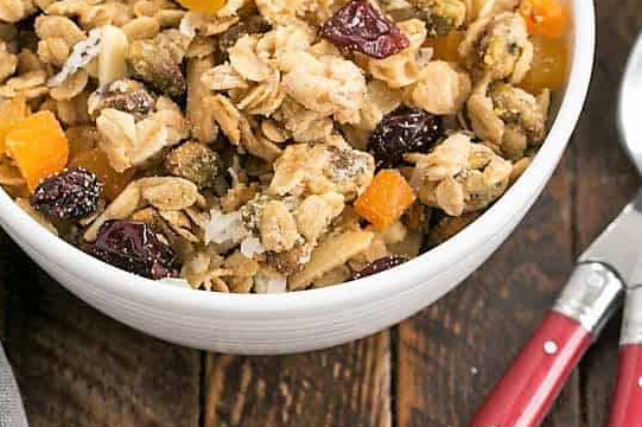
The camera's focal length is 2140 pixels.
Length of the dried cranberry seen at (134, 249)? Measure in cm. -> about 1.5 cm
Can you tell how far the white ceramic bowl seen at (306, 306) is from the camera? Measure in cm. -> about 36.1 cm
